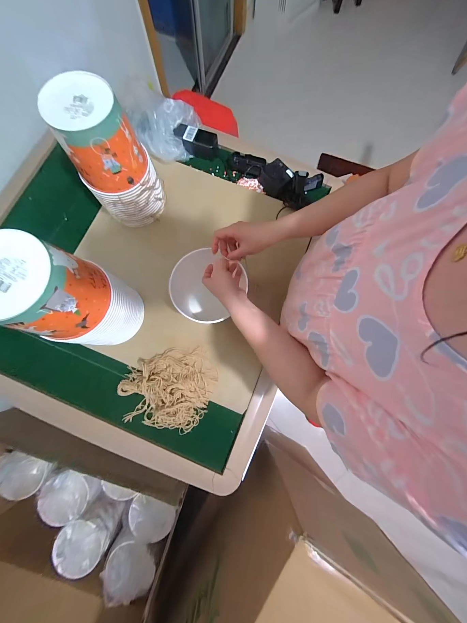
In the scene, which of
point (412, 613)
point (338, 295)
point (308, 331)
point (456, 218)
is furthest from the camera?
point (412, 613)

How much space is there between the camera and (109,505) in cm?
83.7

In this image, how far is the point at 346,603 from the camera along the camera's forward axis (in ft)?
1.263

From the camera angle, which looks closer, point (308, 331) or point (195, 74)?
point (308, 331)

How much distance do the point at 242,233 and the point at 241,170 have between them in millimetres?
407

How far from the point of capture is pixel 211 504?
2.230ft

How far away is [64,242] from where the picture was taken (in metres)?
0.720

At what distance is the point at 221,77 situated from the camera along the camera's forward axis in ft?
6.686

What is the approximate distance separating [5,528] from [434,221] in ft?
4.900

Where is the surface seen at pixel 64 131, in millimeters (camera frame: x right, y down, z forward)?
(-289, -309, 373)

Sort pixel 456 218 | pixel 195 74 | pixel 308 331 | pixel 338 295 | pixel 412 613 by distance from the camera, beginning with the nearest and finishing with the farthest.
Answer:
pixel 456 218 → pixel 338 295 → pixel 308 331 → pixel 412 613 → pixel 195 74

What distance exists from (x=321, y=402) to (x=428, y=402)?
0.496ft

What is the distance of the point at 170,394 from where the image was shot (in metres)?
0.510

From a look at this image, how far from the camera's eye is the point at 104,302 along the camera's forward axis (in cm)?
40.7

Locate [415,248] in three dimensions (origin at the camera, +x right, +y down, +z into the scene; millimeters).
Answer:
(176, -60, 211)

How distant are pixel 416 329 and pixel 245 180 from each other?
650 mm

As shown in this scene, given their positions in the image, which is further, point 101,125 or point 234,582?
point 234,582

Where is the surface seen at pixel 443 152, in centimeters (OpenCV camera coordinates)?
(22.5, -17.0, 23.4)

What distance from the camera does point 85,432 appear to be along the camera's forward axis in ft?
1.684

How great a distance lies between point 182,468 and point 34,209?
84.1 centimetres

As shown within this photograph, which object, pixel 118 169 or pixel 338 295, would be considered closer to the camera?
pixel 338 295

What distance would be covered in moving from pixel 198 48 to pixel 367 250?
2.778m

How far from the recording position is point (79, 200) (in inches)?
28.19
